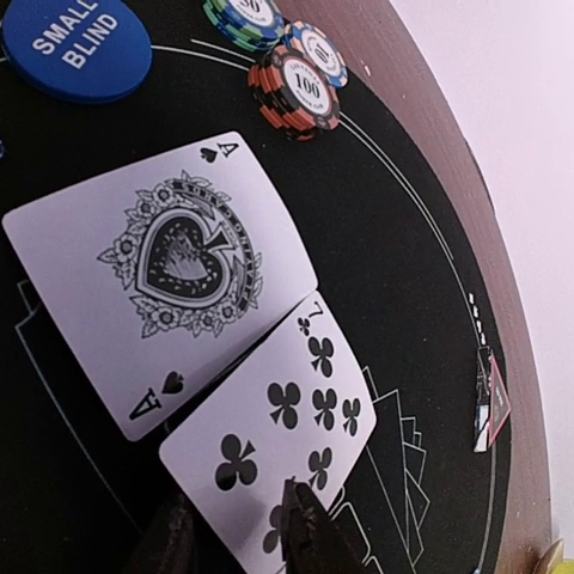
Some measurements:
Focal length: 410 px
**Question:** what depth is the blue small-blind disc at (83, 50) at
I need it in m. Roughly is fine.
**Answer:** 0.10

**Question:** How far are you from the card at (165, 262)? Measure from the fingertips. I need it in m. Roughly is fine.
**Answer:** 0.06

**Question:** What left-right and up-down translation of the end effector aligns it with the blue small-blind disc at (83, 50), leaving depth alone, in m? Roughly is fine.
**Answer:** left 0.05 and up 0.11

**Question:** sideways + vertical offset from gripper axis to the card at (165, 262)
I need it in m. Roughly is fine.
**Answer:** left 0.02 and up 0.05

